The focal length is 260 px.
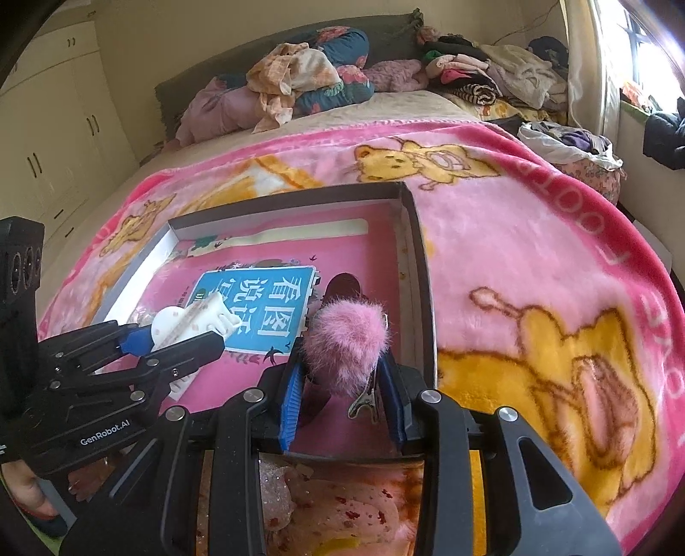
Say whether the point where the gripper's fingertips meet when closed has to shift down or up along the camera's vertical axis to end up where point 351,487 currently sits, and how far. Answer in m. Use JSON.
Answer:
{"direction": "down", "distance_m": 0.046}

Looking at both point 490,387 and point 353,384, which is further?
point 490,387

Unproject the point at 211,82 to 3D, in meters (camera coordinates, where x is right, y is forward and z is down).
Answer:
(-0.935, 1.326, -1.445)

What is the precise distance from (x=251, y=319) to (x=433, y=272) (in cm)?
14.3

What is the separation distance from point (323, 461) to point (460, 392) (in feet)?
0.284

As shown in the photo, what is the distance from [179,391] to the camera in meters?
0.129

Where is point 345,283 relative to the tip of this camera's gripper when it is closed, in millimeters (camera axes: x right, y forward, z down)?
(2, 38, -35)

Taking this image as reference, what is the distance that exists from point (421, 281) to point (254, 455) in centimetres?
12.9

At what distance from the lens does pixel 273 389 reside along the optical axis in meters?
0.082

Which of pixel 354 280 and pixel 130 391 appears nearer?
pixel 130 391

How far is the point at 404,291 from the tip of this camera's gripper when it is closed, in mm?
77

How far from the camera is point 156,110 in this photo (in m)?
1.606

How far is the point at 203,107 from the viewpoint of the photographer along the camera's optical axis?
3.418ft

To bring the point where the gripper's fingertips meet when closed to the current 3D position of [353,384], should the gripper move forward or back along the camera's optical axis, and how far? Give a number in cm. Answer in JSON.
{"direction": "back", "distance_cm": 3.8}

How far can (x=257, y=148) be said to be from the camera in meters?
0.546

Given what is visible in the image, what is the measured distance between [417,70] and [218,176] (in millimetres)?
1384

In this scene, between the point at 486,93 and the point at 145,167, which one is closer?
the point at 486,93

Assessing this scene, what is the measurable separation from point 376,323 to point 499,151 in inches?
17.49

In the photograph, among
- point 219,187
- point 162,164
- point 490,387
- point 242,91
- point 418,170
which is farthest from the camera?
point 162,164

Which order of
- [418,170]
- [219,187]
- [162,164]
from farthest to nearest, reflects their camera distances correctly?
[162,164] > [219,187] > [418,170]

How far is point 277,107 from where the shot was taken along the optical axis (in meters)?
0.853

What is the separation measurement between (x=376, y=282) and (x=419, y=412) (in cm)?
13.1

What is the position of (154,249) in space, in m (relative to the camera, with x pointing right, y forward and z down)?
(-0.235, 0.272, -0.039)

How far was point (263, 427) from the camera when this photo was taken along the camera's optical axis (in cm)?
6.7

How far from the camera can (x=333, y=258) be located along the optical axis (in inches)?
8.86

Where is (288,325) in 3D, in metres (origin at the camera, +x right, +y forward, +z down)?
(-0.036, 0.182, 0.032)

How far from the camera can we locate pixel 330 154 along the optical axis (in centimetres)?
43.2
